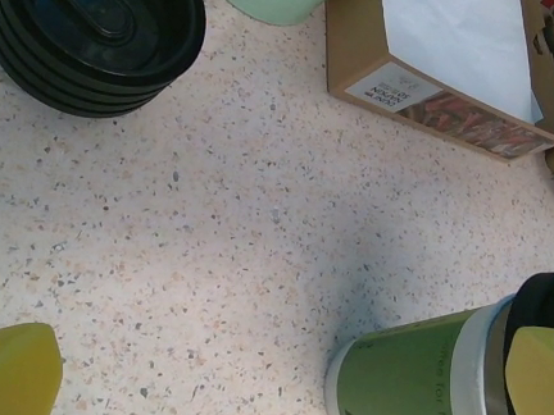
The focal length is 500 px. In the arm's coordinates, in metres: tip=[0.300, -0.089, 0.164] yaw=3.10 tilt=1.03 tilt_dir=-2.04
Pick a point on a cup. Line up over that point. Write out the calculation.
Cup: at (417, 400)
Spot straight below the gripper: (78, 369)
Gap right in the image ≈ 0.123 m
Gap up in the image ≈ -0.010 m
Image right, in the arm's axes = (cos(yaw), sin(yaw)) = (cos(3.10), sin(3.10)) = (-0.999, 0.042)
Image up, in the arm's axes = (-sin(yaw), cos(yaw)) = (-0.042, -0.999)
Move = gap right · image right + gap up · image up = 0.123 · (-0.999, 0.042) + (-0.010) · (-0.042, -0.999) = (-0.122, 0.015) m
Goal = tip + move = (0.300, -0.089) + (-0.122, 0.015) = (0.178, -0.074) m
Length of the move = √((-0.122)² + 0.015²) = 0.123 m
Lined up already (within 0.02 m)? 0.123 ≥ 0.02, so no
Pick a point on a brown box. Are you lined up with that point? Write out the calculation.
Brown box: at (444, 28)
Spot straight below the gripper: (78, 369)
Gap right in the image ≈ 0.241 m
Gap up in the image ≈ 0.269 m
Image right, in the arm's axes = (cos(yaw), sin(yaw)) = (cos(3.10), sin(3.10)) = (-0.999, 0.042)
Image up, in the arm's axes = (-sin(yaw), cos(yaw)) = (-0.042, -0.999)
Move = gap right · image right + gap up · image up = 0.241 · (-0.999, 0.042) + 0.269 · (-0.042, -0.999) = (-0.252, -0.259) m
Goal = tip + move = (0.300, -0.089) + (-0.252, -0.259) = (0.048, -0.348) m
Length of the move = √((-0.252)² + (-0.259)²) = 0.361 m
Lined up (within 0.02 m)? 0.361 ≥ 0.02, so no
